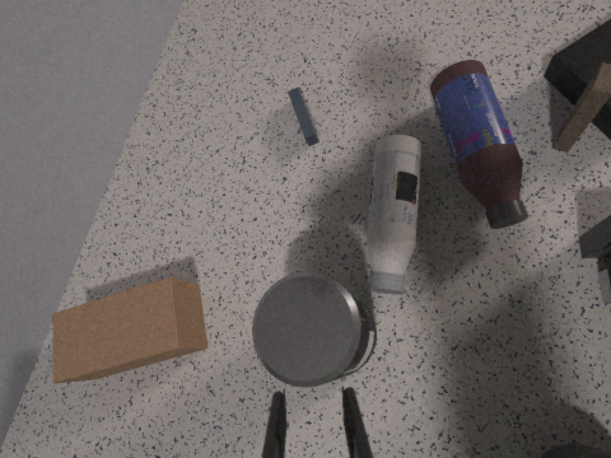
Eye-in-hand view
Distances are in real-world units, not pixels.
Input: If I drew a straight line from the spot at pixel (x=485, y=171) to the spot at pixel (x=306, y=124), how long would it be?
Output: 183 mm.
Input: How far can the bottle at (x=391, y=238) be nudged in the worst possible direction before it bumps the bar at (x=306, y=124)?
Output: 65 mm.
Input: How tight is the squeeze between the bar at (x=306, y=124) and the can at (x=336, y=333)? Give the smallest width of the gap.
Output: 157 mm.
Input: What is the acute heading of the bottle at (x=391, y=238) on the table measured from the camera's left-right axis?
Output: 82°.
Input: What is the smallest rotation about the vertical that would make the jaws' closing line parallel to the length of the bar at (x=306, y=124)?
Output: 75°.
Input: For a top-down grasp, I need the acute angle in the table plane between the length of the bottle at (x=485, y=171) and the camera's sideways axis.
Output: 80°.
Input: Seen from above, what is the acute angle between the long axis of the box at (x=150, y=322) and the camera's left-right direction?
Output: 13°.
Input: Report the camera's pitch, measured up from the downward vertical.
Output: 23°.
